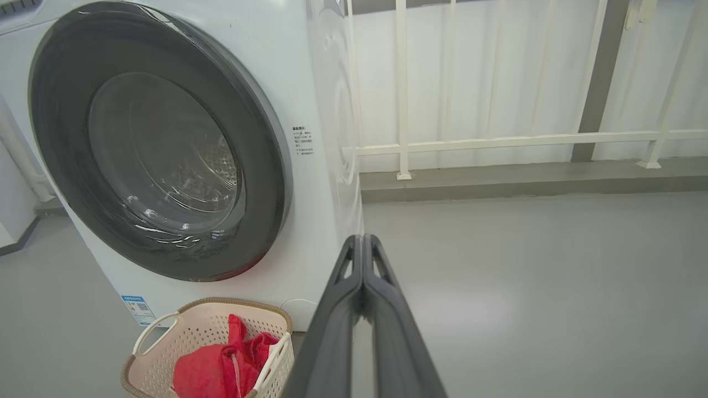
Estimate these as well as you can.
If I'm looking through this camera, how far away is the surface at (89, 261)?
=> About 107.3 centimeters.
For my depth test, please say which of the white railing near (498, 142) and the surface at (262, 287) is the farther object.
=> The white railing near (498, 142).
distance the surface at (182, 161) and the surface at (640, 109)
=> About 169.0 centimeters.
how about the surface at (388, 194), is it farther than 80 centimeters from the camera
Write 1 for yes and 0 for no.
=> 1
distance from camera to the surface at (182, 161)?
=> About 51.8 centimeters.
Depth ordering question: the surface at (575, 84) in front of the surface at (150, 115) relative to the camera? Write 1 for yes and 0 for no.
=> 0
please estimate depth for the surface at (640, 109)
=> About 108.1 centimeters.
